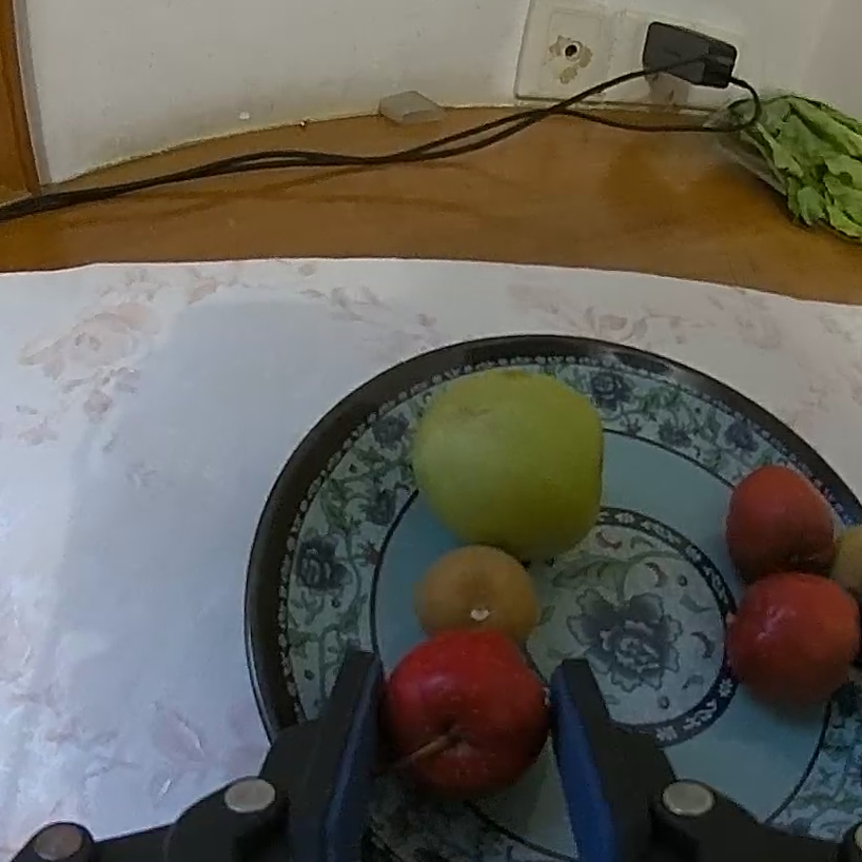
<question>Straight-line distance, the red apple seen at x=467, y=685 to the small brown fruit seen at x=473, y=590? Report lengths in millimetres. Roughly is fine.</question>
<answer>26 millimetres</answer>
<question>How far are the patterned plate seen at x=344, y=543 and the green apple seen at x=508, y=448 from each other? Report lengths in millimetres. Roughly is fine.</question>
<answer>46 millimetres</answer>
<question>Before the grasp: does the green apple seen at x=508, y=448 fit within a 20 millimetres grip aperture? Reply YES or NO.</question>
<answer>NO</answer>
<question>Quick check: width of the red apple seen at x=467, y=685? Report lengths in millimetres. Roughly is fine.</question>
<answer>27 millimetres</answer>
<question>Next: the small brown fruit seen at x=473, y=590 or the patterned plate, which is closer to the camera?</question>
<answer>the small brown fruit</answer>
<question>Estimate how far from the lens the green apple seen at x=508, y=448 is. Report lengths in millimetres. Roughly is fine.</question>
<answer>129 millimetres</answer>
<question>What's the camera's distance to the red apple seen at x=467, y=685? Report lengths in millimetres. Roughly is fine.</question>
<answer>103 millimetres</answer>
